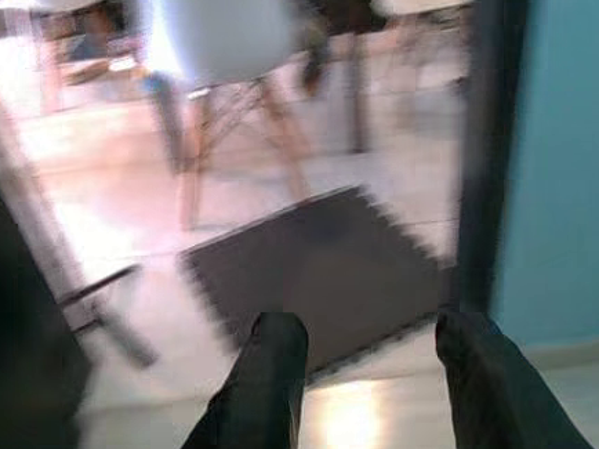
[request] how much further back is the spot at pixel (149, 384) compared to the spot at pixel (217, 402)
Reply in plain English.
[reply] By about 102.9cm.
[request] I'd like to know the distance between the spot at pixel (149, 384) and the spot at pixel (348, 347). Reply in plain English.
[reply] roughly 39.4cm
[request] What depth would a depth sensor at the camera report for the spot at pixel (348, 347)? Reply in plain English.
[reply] About 111.4cm.
